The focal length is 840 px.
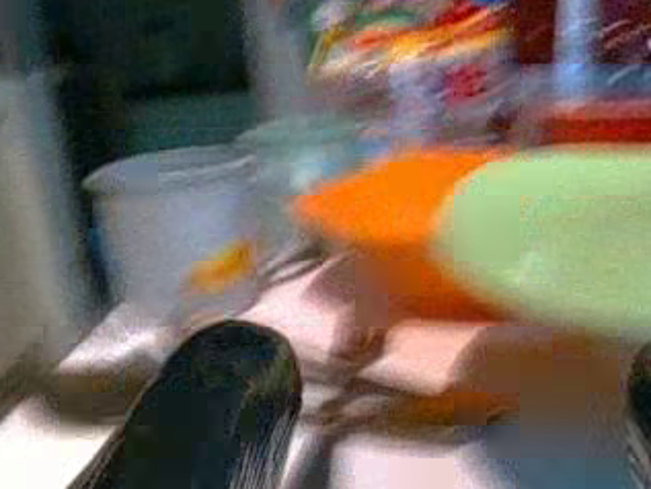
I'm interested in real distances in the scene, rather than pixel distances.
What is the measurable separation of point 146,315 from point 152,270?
0.085ft

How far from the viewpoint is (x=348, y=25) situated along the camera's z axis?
676 millimetres

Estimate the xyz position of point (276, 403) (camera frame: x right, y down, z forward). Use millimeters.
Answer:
(-5, 17, 90)

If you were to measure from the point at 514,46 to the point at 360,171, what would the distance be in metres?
0.201

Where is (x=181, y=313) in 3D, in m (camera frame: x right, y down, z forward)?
(-0.073, 0.036, 0.434)

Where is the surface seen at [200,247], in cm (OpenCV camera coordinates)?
(-6.2, 0.2, 42.9)

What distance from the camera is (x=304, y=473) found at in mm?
287

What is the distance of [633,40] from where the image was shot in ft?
1.853

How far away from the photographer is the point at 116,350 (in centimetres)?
40.8

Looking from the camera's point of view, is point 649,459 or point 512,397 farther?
point 512,397

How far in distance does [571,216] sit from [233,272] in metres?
0.201

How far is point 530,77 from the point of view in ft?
1.957

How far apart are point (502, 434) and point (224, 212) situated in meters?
0.197

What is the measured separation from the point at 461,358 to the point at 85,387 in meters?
0.164

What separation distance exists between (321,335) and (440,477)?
13.8 cm

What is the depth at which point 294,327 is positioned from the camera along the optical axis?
0.413 meters

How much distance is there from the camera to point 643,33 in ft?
1.845

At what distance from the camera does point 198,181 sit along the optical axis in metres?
0.423

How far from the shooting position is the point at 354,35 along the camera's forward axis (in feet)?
2.119
